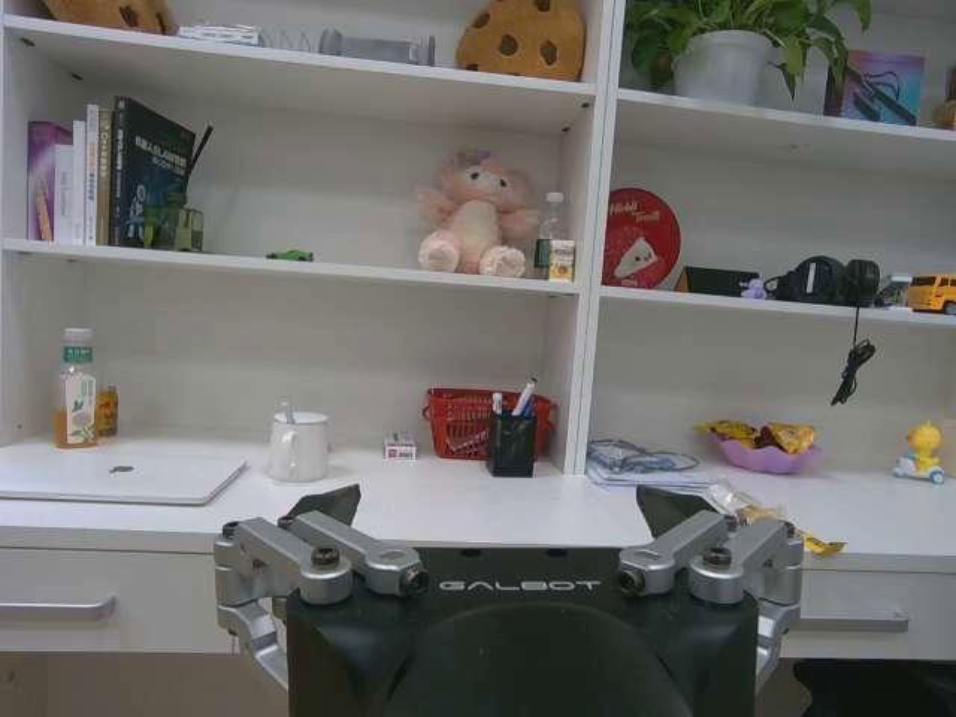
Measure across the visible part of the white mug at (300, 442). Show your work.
Physical span ≈ 8.8 cm
Endpoints: (269, 442), (327, 442)
Span in pixels = 327 - 269 = 58 px
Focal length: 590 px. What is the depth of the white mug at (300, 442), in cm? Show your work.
Depth = focal length × physical span / span in pixels = 590 × 8.8 / 58 = 89.5 cm
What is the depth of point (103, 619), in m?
0.67
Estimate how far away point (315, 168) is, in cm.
120.8
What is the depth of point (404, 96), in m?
1.07
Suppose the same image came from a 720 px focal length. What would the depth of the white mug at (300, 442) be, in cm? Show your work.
Depth = focal length × physical span / span in pixels = 720 × 8.8 / 58 = 109.2 cm
